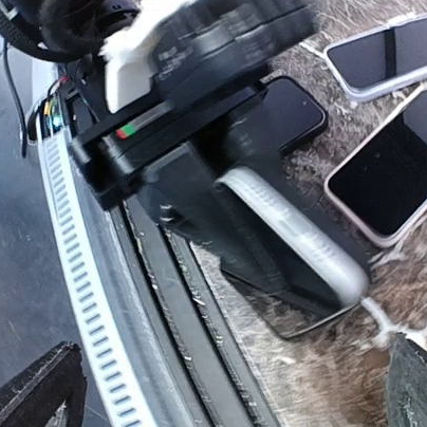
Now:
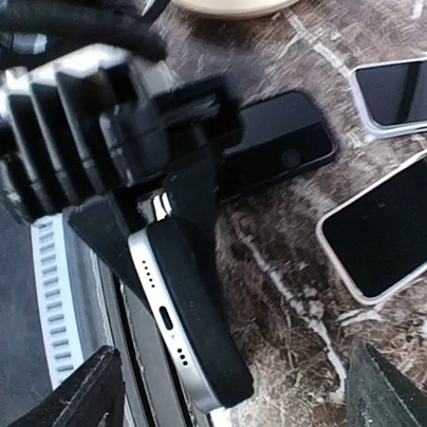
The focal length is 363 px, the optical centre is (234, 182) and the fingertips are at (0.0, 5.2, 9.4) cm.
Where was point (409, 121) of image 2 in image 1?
[386, 79]
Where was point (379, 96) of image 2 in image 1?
[355, 66]
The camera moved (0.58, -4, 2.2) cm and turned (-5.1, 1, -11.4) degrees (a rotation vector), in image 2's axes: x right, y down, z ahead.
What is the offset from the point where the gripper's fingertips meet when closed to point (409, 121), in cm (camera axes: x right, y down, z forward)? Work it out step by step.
Same point in image 1: (386, 79)
Lens distortion: large, but it has little effect on this depth
Corrected for the turn = (386, 79) rotated by (5.1, -1, 11.4) degrees = (403, 77)
Shift in y = 77 - 121 = -44 px
Pixels from centre = 77 - 182 = -105 px
Depth = (focal length · move down - pixels from centre · move ahead) / shift = (363 · (-4) - (-105) · 2.2) / (-44) = (-1452 - (-231)) / (-44) = -1221 / (-44) = 27.8 cm
Right of the camera ≈ 14.8 cm
Down from the camera ≈ -5.1 cm
From the fingertips = (right, down, depth) - fingertips = (14.8, -5.1, 27.8) - (0.0, 5.2, 9.4) = (14.8, -10.3, 18.4) cm
Between the fingers? no
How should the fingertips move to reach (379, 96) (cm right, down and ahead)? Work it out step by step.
Same point in image 1: (355, 66)
Lens distortion: large, but it has little effect on this depth
Corrected for the turn = (355, 66) rotated by (5.1, -1, 11.4) degrees = (376, 57)
Shift in y = 57 - 96 = -39 px
Pixels from centre = 57 - 182 = -125 px
Depth = (focal length · move down - pixels from centre · move ahead) / shift = (363 · (-4) - (-125) · 2.2) / (-39) = (-1452 - (-275)) / (-39) = -1177 / (-39) = 30.2 cm
Right of the camera ≈ 13.1 cm
Down from the camera ≈ -7.7 cm
From the fingertips = (right, down, depth) - fingertips = (13.1, -7.7, 30.2) - (0.0, 5.2, 9.4) = (13.1, -12.9, 20.8) cm
Between the fingers? no
